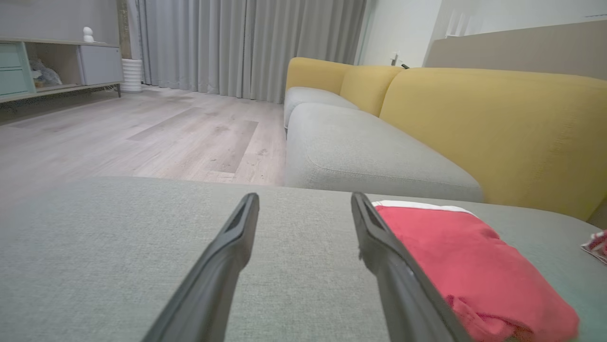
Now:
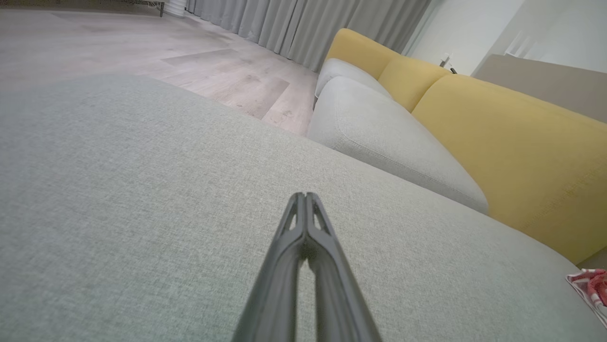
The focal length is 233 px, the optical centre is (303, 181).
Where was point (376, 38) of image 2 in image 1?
[326, 56]
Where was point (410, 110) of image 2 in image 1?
[378, 114]
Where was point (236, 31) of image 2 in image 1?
[196, 89]
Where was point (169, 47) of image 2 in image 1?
[133, 124]
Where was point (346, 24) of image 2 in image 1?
[295, 53]
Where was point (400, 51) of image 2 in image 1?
[352, 62]
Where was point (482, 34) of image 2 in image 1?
[419, 26]
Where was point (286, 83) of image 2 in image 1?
[255, 123]
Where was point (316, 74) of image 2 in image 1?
[281, 105]
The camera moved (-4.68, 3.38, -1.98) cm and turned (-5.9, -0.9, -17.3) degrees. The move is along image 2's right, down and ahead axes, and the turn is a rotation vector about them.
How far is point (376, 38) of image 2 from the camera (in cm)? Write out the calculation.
Same point in image 1: (326, 56)
Lens distortion: small
Without the rotation = (326, 56) rotated by (5.9, 0.9, 17.3) degrees = (373, 37)
Shift in x = 373 - 376 = -3 px, too small to triangulate
Estimated depth: about 305.7 cm
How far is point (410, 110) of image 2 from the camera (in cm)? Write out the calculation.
Same point in image 1: (378, 114)
Lens distortion: small
Without the rotation = (378, 114) rotated by (5.9, 0.9, 17.3) degrees = (405, 114)
Shift in x = 405 - 410 = -5 px, too small to triangulate
Estimated depth: about 158.3 cm
